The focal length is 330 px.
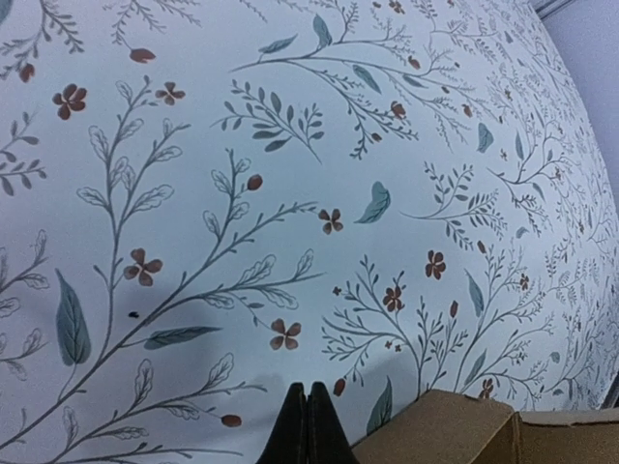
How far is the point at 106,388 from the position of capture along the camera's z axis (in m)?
0.096

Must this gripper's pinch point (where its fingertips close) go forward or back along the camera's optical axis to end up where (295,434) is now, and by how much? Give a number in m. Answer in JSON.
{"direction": "back", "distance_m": 0.027}

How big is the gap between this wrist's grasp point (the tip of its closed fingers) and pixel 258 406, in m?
0.038

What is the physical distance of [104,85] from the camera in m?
0.116

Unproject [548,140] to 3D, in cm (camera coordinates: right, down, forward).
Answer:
(26.9, -9.6, 29.0)

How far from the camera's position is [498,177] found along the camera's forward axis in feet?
0.721

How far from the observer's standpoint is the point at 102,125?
114 millimetres

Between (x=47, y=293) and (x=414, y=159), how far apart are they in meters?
0.191

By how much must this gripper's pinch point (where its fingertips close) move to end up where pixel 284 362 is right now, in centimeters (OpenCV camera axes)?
(-0.9, 0.3, 3.5)

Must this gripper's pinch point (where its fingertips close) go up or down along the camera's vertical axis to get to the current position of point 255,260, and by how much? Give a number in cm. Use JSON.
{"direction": "up", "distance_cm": 3.9}

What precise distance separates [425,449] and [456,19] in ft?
1.134

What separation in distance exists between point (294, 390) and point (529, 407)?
0.233 metres

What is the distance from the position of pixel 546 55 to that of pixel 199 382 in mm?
614

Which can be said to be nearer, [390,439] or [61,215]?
[61,215]

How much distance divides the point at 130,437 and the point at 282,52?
19.1 cm

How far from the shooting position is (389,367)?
0.484 feet

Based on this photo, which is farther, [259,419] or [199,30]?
[199,30]

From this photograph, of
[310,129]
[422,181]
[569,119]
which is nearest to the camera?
[310,129]

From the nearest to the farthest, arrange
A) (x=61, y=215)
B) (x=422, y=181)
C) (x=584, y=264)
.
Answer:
(x=61, y=215), (x=422, y=181), (x=584, y=264)

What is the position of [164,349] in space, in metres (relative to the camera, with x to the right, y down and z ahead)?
(-0.053, 0.045, 0.109)

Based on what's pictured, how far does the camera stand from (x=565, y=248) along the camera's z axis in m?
0.259

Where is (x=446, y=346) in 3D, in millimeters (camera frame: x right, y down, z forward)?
(78, 67, 166)

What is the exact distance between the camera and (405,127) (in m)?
0.185

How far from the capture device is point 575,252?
0.273 metres

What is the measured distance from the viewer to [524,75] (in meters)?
0.303

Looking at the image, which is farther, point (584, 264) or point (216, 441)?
point (584, 264)

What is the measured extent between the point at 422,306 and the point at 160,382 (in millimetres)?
130
